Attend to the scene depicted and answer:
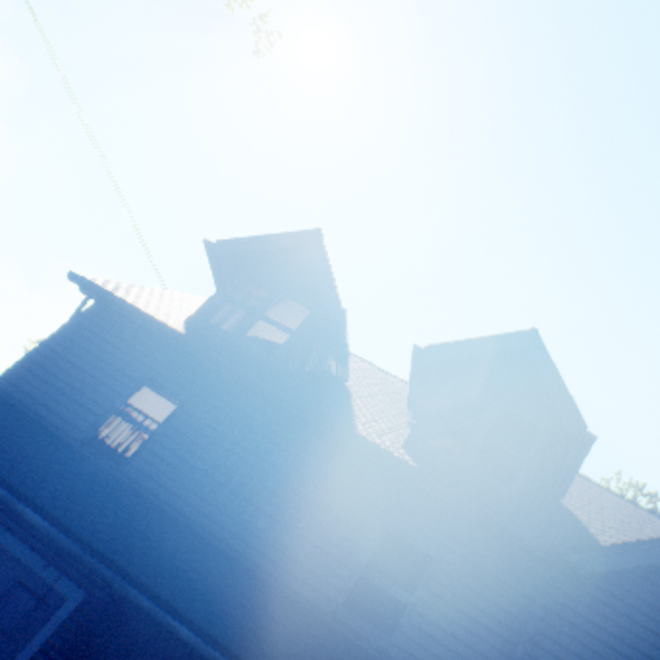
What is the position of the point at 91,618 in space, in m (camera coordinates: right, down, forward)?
(-3.15, 3.91, 9.26)

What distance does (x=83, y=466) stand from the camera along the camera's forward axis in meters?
10.4

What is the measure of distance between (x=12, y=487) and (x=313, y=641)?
14.9 feet

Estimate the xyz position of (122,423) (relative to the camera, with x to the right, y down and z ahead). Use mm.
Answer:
(-4588, 2089, 15050)

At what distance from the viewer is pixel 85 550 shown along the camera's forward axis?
8.62m

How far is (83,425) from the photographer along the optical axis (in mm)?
11127

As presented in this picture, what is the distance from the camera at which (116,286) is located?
43.4 ft

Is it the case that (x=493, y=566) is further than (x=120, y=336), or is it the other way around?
(x=120, y=336)

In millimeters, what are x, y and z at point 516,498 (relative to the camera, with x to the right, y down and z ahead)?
(3093, 2757, 9984)

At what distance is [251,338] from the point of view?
18.2m

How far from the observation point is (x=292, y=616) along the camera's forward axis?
8.74 metres

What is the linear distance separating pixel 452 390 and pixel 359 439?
2.70 metres

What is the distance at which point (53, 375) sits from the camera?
11798 millimetres

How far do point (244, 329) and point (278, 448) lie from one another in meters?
2.84

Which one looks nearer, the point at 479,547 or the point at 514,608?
the point at 514,608

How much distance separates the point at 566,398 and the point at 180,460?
6534mm

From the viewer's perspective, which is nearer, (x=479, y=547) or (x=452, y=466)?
(x=479, y=547)

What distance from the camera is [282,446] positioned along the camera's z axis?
34.9ft

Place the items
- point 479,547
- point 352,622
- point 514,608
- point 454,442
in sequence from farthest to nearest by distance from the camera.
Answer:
point 352,622, point 454,442, point 479,547, point 514,608

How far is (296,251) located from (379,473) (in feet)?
17.9

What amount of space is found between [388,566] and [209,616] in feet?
20.7

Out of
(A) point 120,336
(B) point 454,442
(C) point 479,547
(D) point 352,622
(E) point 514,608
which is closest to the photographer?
(E) point 514,608

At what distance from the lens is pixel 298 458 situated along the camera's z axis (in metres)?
10.5
